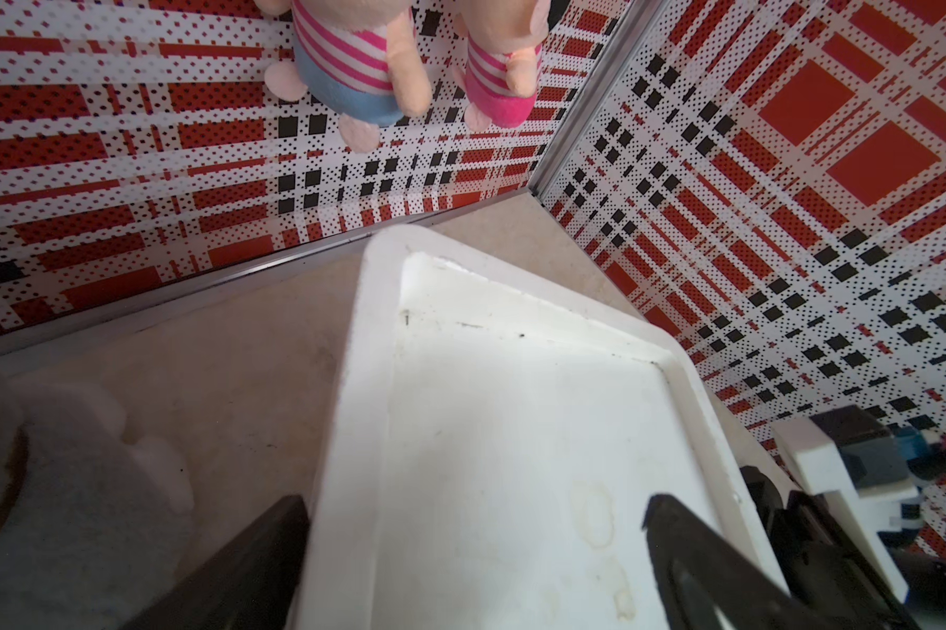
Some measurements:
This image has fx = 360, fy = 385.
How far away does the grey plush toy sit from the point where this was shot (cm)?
Around 18.6 cm.
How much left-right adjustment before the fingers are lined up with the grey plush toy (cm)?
20.9 cm left.
